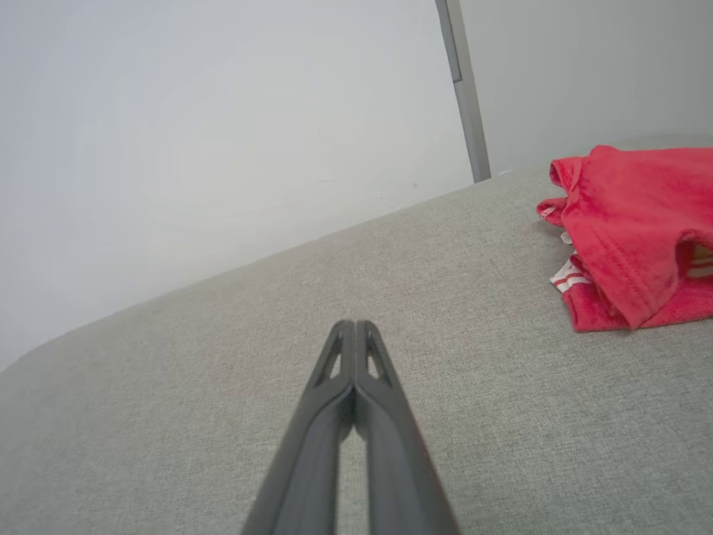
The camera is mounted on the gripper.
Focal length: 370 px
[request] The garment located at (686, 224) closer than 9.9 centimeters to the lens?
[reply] No
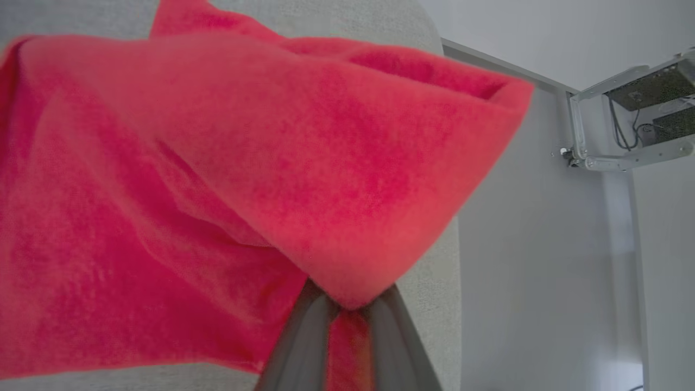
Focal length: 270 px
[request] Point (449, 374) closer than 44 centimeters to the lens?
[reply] Yes
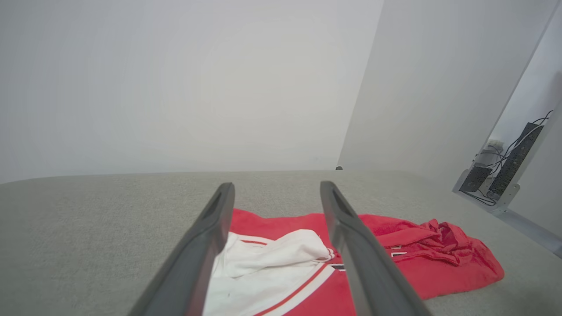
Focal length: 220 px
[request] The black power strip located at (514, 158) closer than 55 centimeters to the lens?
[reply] No
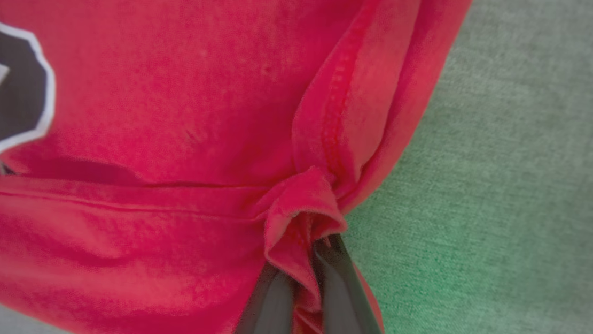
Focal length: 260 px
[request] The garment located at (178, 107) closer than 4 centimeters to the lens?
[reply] No
